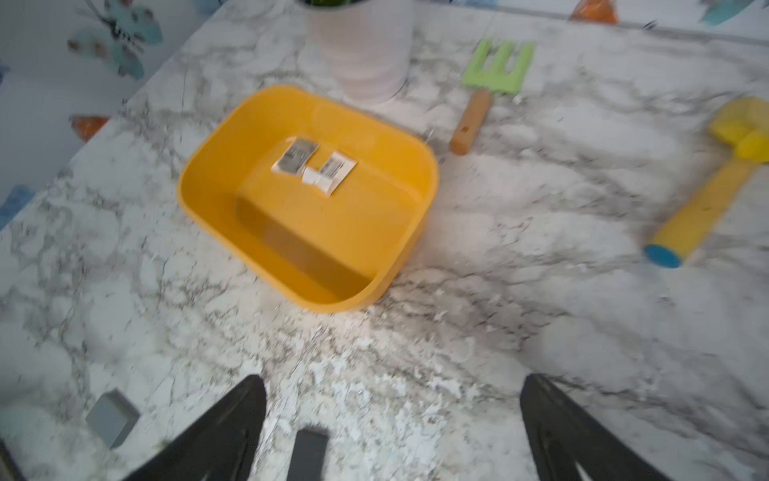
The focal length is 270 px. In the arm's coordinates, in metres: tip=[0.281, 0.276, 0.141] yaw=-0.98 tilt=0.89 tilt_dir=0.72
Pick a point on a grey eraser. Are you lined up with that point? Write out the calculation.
Grey eraser: at (113, 416)
Going straight down, the gripper lands at: (414, 377)
Gap right in the image ≈ -0.280 m
Gap up in the image ≈ -0.035 m
Image right, in the arm's axes = (cos(yaw), sin(yaw)) = (cos(-0.98), sin(-0.98)) = (0.557, -0.830)
Image up, in the arm's axes = (-sin(yaw), cos(yaw)) = (0.830, 0.557)
Move = gap right × image right + gap up × image up = -0.280 × (0.557, -0.830) + (-0.035) × (0.830, 0.557) = (-0.185, 0.213) m
New position = tip + move = (0.281, 0.276) + (-0.185, 0.213) = (0.096, 0.489) m
Length of the move = √((-0.185)² + 0.213²) = 0.282 m
Lined up (within 0.02 m)? 0.282 ≥ 0.02, so no
